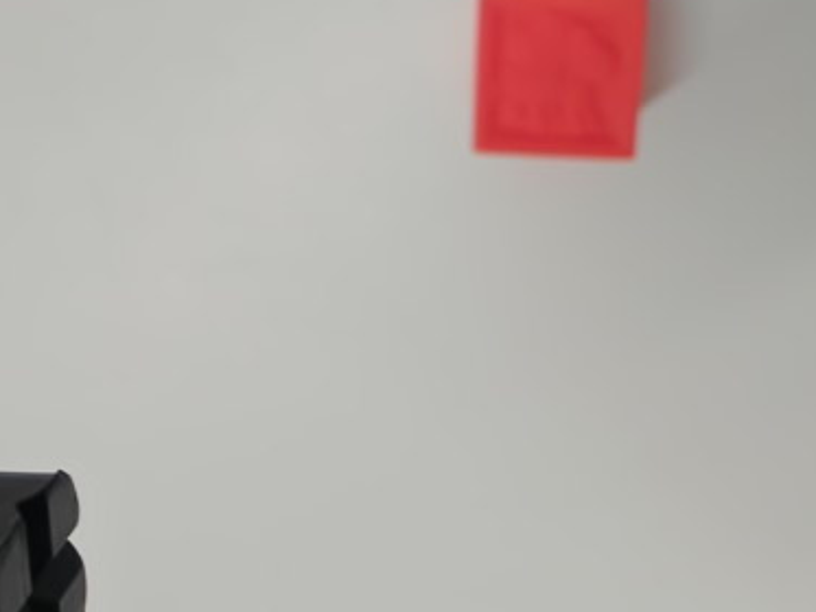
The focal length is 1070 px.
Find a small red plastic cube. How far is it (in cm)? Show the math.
Location: (558, 36)
Endpoints: (480, 61), (644, 69)
Size in pixels = sqrt((644 - 480)^2 + (69 - 61)^2) = 164 px
Actual size: about 5.4 cm
Distance = focal length * actual size / size in pixels = 1070 * 5.4 / 164 = 35.2 cm
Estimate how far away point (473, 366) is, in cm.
43.6
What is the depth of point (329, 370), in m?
0.437
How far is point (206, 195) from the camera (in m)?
0.416
